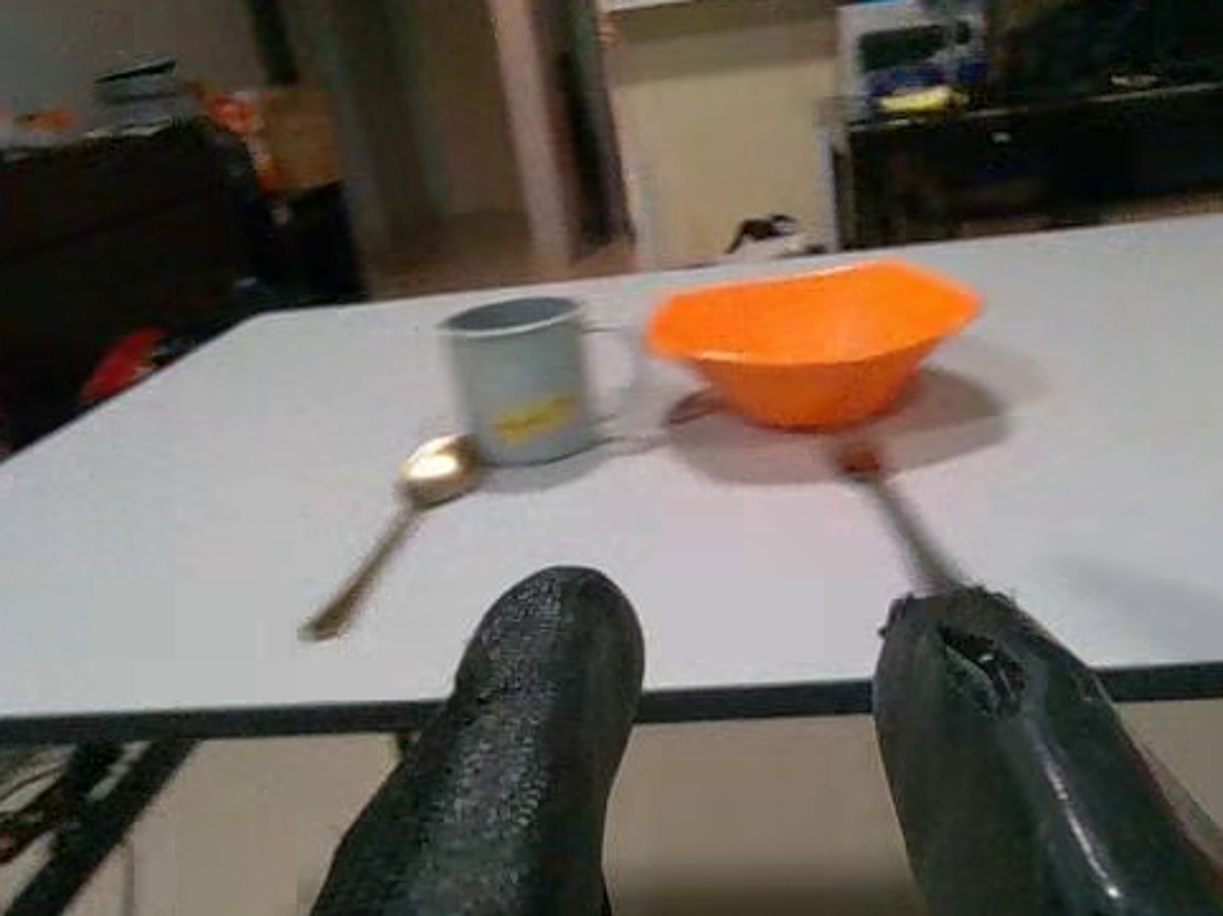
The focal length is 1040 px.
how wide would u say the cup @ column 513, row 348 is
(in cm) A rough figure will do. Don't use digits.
seven centimetres
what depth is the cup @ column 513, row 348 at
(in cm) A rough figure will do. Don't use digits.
fifty-two centimetres
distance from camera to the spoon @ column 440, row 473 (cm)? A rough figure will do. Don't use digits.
fifty-two centimetres
